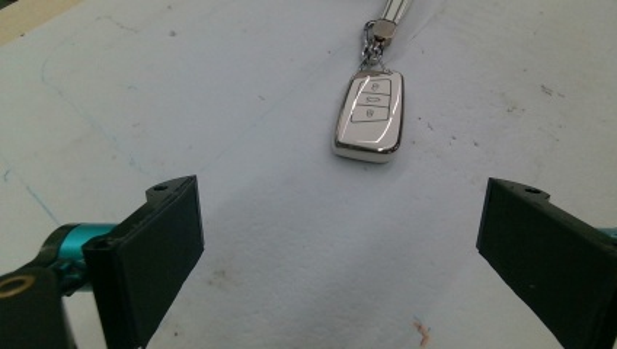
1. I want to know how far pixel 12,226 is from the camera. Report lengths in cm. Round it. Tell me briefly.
The range from the camera to pixel 12,226 is 18cm.
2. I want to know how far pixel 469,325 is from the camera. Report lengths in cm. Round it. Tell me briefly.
In camera coordinates, pixel 469,325 has a depth of 16cm.
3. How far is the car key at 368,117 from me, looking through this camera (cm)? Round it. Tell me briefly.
The range from the camera to the car key at 368,117 is 19cm.
